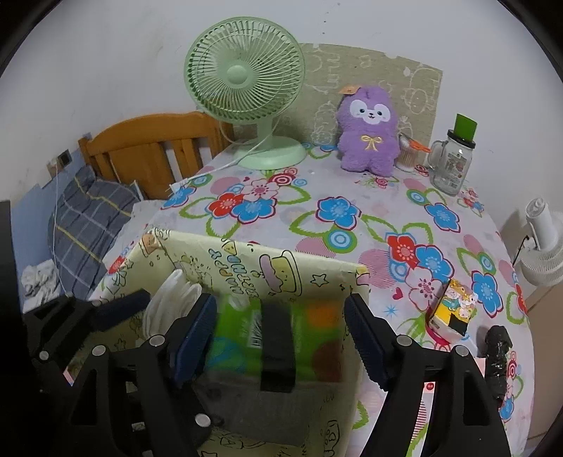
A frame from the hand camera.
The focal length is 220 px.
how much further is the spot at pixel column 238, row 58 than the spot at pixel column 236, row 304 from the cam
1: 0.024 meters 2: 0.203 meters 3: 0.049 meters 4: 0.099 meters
3
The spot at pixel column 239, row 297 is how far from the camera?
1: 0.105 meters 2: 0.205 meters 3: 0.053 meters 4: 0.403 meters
2
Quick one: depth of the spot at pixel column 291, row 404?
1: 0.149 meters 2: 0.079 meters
1
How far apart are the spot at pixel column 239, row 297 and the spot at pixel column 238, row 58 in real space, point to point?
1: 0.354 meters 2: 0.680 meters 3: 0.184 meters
1
